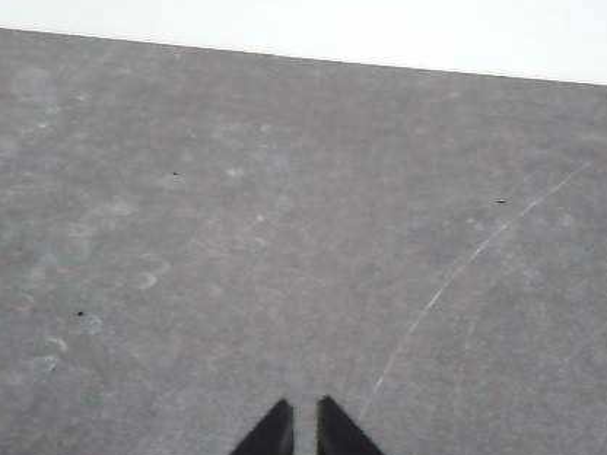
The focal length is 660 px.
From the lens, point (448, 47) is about 69.5 cm away.
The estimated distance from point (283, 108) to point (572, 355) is 33.9 cm.
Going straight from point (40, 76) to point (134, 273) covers 31.6 cm.
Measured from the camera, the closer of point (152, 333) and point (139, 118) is point (152, 333).
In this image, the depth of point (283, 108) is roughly 57.9 cm.
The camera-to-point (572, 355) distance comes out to 32.5 cm.
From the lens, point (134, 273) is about 35.0 cm away.
